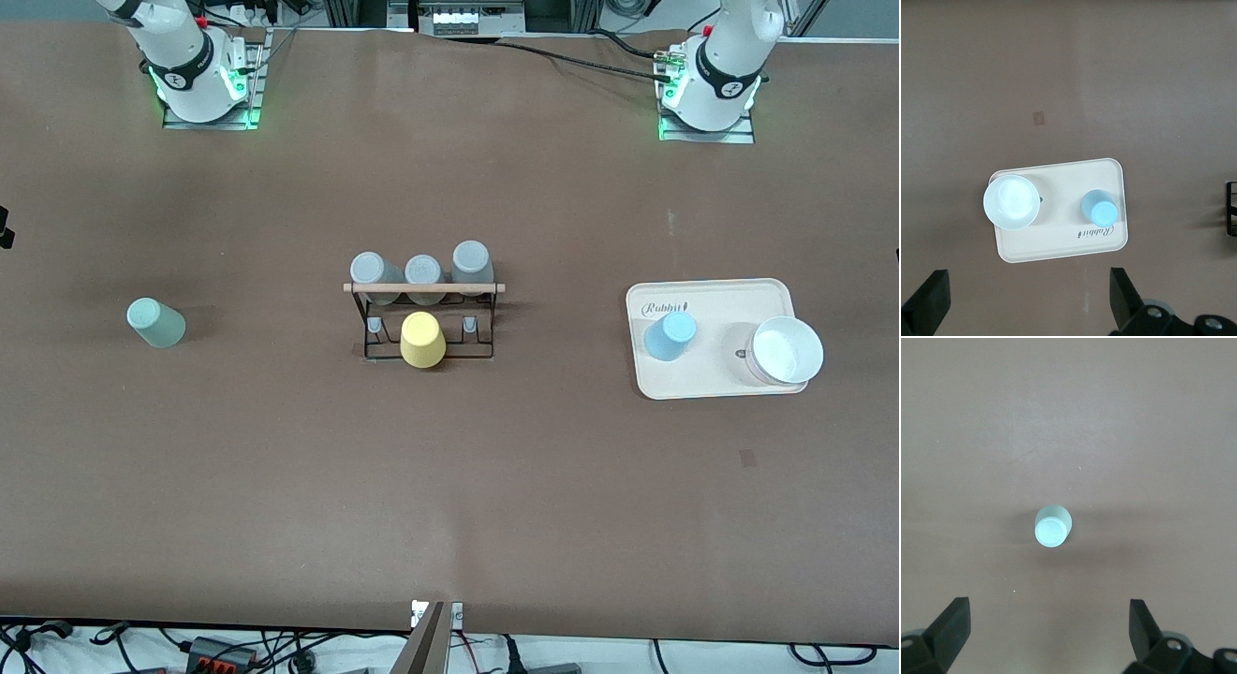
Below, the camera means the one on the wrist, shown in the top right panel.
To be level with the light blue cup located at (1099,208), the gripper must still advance 0.38 m.
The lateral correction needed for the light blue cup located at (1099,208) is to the right.
